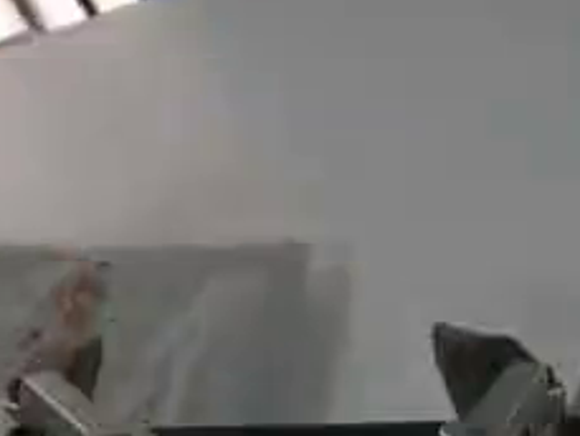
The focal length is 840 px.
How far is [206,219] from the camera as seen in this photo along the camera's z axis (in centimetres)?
39.6

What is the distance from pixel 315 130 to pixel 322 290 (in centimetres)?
10.4

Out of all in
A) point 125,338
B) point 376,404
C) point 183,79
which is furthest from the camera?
point 183,79

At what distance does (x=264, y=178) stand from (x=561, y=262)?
0.496 feet

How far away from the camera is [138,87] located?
514 mm

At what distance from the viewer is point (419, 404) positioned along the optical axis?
280 mm

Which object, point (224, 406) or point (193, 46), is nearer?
point (224, 406)

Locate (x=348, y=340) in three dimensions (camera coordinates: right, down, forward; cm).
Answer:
(2.1, 4.5, 31.1)

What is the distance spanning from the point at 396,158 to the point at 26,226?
212 millimetres

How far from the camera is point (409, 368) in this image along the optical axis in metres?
0.29

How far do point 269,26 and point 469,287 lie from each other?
25.3 cm

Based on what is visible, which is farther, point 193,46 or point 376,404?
point 193,46

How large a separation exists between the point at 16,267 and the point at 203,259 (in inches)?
4.05

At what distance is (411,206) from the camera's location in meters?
0.35

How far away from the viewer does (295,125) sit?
16.49 inches

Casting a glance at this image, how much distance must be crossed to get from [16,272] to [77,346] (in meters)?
0.07

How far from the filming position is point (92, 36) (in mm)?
596

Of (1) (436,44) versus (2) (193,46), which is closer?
(1) (436,44)

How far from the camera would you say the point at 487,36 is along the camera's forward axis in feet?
1.33

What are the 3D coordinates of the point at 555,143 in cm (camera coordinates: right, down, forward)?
(10.6, -3.0, 33.8)

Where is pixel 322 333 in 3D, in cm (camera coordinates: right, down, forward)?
(1.2, 4.3, 31.8)

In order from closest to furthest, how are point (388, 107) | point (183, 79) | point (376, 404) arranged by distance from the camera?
point (376, 404) → point (388, 107) → point (183, 79)

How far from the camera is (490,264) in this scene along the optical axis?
309 mm
